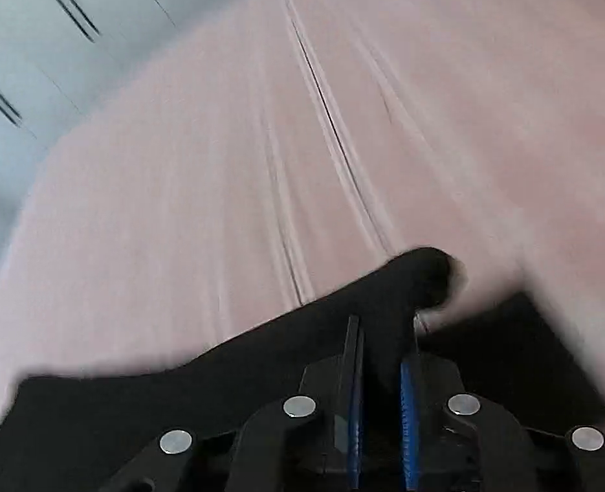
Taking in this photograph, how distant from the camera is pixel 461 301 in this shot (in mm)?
250

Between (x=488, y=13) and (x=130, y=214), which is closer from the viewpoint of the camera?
(x=488, y=13)

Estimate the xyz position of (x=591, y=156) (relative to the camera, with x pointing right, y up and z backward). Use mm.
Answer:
(218, 68, -244)

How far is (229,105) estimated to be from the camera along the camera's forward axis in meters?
0.60

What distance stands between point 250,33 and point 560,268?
793 mm

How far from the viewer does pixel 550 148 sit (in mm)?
268

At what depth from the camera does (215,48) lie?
865 millimetres

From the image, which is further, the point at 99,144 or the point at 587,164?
the point at 99,144

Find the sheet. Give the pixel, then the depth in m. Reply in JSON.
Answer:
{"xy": [379, 85], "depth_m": 0.427}

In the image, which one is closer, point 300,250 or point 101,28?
point 300,250

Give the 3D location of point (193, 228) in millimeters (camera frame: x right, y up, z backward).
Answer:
(-129, 19, -461)

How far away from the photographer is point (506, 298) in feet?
0.76

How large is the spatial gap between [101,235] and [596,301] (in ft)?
2.18

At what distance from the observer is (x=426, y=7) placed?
1.606 ft

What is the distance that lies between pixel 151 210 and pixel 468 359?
1.552ft

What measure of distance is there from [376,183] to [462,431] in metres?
0.29

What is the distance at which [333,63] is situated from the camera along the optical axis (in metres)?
0.51

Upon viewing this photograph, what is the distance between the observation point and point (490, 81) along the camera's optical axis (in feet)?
1.12
